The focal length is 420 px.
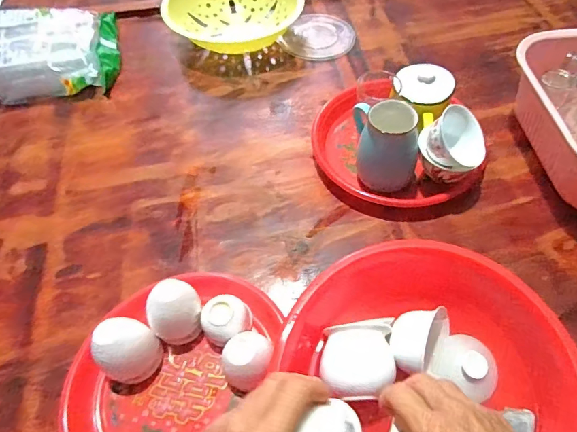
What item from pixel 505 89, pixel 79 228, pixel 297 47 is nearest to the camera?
pixel 79 228

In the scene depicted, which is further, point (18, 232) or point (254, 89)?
point (254, 89)

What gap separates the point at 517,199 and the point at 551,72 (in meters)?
0.21

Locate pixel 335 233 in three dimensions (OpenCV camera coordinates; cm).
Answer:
(6.4, 2.3, 55.1)

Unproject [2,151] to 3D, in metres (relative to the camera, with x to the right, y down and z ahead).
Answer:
(-0.427, -0.099, 0.694)

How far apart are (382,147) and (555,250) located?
261 millimetres

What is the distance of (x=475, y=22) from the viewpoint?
30.76 inches

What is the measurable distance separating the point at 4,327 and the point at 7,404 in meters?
0.09

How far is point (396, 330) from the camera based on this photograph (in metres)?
0.42

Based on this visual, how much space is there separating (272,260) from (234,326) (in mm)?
109

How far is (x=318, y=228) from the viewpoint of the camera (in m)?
0.56

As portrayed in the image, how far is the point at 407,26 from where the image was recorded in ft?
2.62

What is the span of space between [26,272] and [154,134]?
261mm

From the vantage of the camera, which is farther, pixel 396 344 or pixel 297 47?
pixel 297 47

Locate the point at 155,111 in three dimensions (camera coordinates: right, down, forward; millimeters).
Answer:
(-214, -173, 720)

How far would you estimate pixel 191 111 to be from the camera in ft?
2.34

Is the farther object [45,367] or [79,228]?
[79,228]

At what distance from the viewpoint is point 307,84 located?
727 millimetres

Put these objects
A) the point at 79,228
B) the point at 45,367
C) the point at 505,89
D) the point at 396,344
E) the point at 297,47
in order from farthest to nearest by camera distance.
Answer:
the point at 297,47, the point at 505,89, the point at 79,228, the point at 45,367, the point at 396,344

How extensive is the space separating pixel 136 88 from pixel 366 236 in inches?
19.05

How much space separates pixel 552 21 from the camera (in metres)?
0.78

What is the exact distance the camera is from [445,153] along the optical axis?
50.0cm

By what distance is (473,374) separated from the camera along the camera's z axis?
401mm
